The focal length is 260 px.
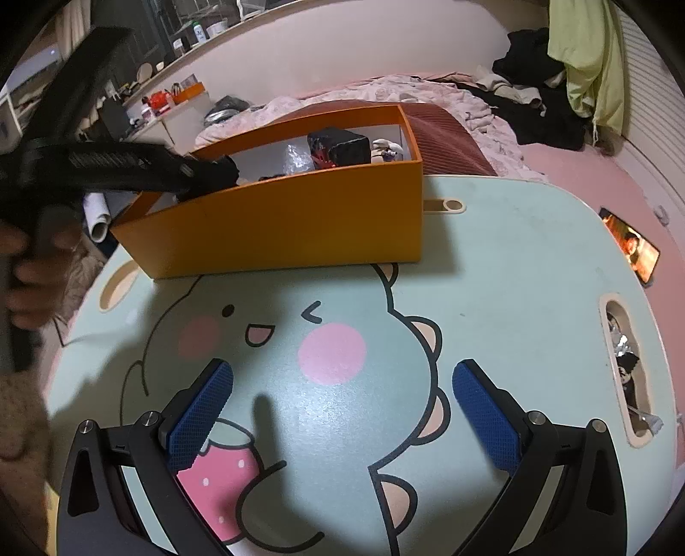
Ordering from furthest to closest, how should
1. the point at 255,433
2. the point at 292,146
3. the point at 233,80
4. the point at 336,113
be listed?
the point at 233,80 > the point at 292,146 > the point at 336,113 > the point at 255,433

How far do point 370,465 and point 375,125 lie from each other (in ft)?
0.793

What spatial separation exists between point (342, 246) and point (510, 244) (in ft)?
0.356

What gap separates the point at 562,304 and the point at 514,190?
0.112 meters

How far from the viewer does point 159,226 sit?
14.7 centimetres

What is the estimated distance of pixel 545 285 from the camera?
0.121m

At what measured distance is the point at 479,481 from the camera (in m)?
0.075

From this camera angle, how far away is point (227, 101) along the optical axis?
1017 millimetres

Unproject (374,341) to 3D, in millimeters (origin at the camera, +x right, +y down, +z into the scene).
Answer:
(16, 27, 128)

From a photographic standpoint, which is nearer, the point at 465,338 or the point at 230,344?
the point at 465,338

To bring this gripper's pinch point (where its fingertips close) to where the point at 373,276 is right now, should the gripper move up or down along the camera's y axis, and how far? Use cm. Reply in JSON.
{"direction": "up", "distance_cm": 4.3}

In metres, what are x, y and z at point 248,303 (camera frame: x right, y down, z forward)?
(-0.060, 0.010, 0.162)

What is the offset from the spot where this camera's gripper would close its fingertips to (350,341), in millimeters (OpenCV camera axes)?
(3, -9, 1)

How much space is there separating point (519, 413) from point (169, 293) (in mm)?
242

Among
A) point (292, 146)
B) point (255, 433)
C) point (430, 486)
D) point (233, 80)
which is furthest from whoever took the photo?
point (233, 80)

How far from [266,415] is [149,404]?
0.094 metres

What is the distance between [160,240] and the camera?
0.518 ft

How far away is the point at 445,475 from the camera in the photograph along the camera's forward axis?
81 millimetres

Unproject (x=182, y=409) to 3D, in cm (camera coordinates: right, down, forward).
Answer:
(-5.3, 4.1, 7.0)

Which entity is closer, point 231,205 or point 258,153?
point 231,205

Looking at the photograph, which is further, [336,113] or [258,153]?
[258,153]

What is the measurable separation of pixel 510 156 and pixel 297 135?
0.496m

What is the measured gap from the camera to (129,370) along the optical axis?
5.89 inches

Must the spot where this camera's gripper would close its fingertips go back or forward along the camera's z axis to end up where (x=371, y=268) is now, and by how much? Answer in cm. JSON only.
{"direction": "forward", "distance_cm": 2.8}

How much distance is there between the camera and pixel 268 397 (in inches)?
4.74

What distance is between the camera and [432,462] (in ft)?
0.284

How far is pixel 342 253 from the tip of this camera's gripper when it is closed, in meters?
0.062
